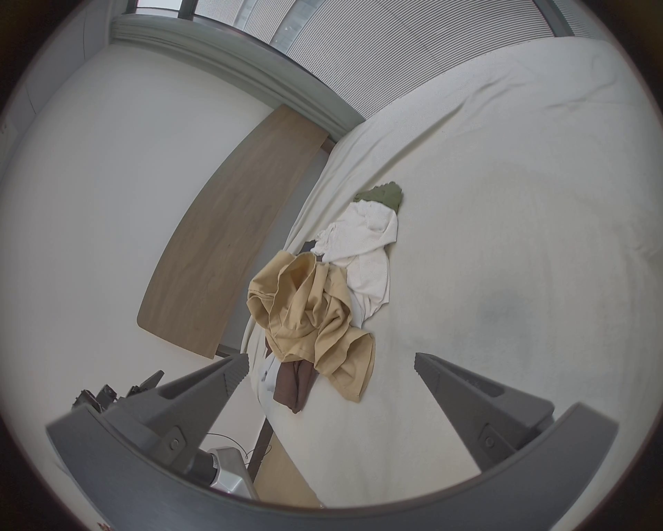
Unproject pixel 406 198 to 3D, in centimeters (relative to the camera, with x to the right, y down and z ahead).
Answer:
(15.9, -14.1, 34.2)

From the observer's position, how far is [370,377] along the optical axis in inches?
9.27

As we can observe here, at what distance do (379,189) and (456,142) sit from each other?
204 millimetres

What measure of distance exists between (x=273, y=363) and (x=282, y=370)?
0.058m

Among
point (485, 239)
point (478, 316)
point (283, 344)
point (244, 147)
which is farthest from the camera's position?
point (244, 147)

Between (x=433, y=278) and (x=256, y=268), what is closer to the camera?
(x=433, y=278)

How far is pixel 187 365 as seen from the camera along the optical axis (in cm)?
62.0

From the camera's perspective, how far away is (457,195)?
0.245 m

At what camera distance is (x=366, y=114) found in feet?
2.992

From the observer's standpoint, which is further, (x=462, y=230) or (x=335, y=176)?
(x=335, y=176)

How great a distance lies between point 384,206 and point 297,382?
387 mm

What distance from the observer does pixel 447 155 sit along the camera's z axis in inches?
11.49

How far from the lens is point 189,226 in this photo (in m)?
0.659

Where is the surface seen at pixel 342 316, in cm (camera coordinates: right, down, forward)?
(1.8, 7.7, 27.0)

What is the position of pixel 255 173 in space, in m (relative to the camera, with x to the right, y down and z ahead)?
(-0.388, -0.478, 0.823)

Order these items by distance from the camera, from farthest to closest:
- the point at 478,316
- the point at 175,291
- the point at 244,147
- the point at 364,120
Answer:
1. the point at 364,120
2. the point at 244,147
3. the point at 175,291
4. the point at 478,316

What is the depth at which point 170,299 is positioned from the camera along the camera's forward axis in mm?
600

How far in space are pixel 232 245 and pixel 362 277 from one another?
687 mm

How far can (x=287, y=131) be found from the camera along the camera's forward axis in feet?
3.016

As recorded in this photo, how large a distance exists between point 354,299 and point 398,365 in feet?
0.420

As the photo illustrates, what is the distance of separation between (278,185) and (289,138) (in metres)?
0.351

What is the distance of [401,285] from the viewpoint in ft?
0.886

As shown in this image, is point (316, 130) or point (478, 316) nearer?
point (478, 316)
